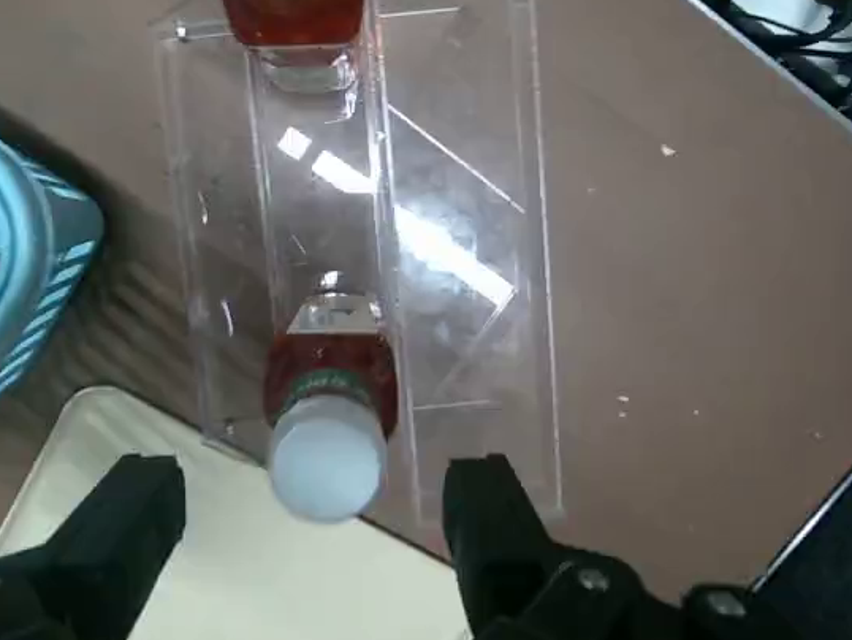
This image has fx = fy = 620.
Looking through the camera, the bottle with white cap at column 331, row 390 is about 23 centimetres away.
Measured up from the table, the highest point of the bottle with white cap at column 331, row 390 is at 28 centimetres.
